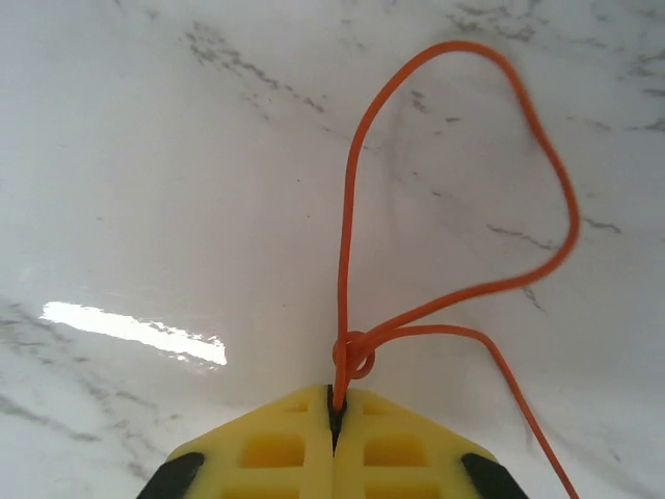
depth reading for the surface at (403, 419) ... 7.5 cm
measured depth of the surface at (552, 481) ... 10.6 cm
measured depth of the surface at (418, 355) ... 9.7 cm
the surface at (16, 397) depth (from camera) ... 10.0 cm
